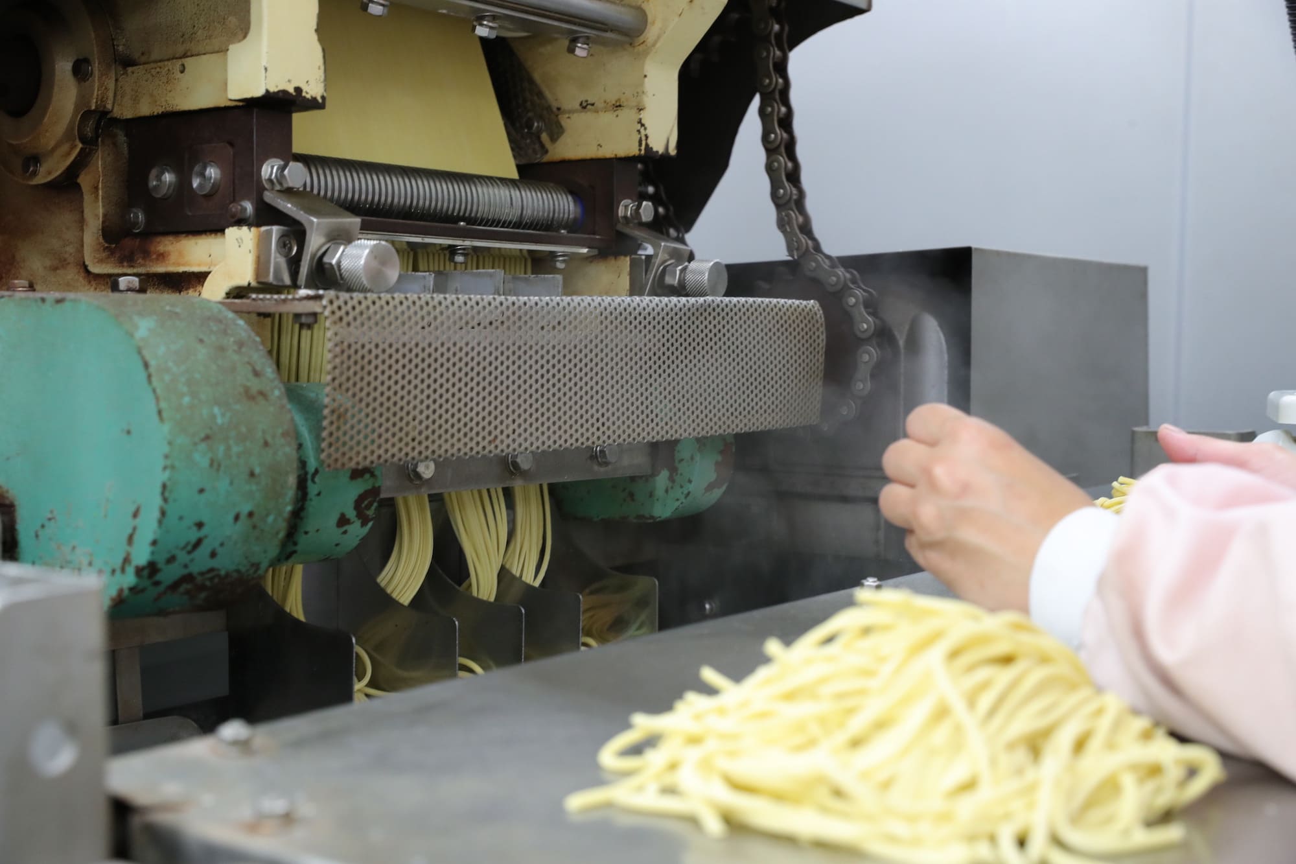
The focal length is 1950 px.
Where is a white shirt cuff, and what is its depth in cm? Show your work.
Pixel: (1070, 571)
Opposite edges: (1050, 632), (1092, 507)
Span in pixels = √((1092 - 1050)² + (632 - 507)²) = 132 px
Real span ≈ 6.8 cm
Distance from the camera = focal length · real span / span in pixels = 1950 · 6.8 / 132 = 100.5 cm
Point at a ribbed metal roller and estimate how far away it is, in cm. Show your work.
Pixel: (440, 195)
Opposite edges: (306, 179), (578, 213)
Span in pixels = √((578 - 306)² + (213 - 179)²) = 274 px
Real span ≈ 21.8 cm
Distance from the camera = focal length · real span / span in pixels = 1950 · 21.8 / 274 = 155.1 cm
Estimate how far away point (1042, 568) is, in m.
1.02
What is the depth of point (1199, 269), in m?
2.11
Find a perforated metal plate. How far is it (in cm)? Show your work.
Pixel: (557, 371)
Opposite edges: (328, 383), (821, 360)
Span in pixels = √((821 - 328)² + (383 - 360)²) = 494 px
Real span ≈ 34.5 cm
Distance from the camera = focal length · real span / span in pixels = 1950 · 34.5 / 494 = 136.2 cm
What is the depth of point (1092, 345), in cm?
184.9
